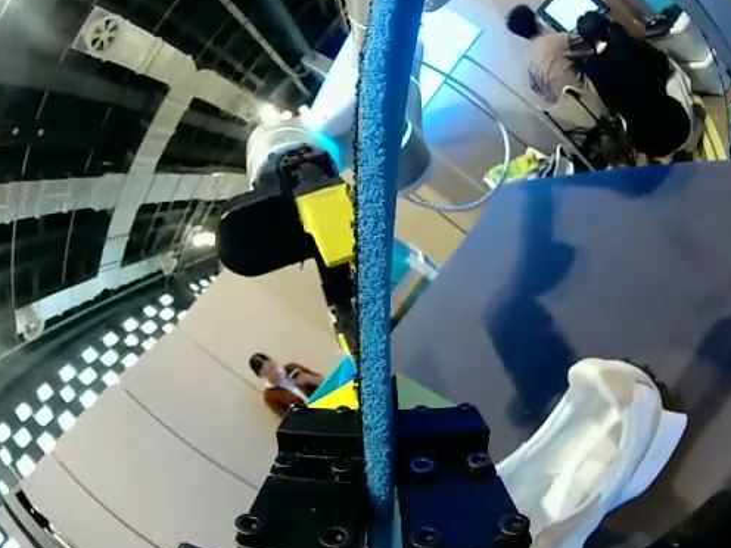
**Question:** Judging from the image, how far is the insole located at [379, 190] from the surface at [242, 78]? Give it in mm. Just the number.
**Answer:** 6255

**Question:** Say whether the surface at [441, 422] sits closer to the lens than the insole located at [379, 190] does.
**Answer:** no

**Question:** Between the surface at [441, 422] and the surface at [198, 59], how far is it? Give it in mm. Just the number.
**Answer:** 5562

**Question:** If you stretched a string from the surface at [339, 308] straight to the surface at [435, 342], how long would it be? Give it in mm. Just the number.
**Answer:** 504

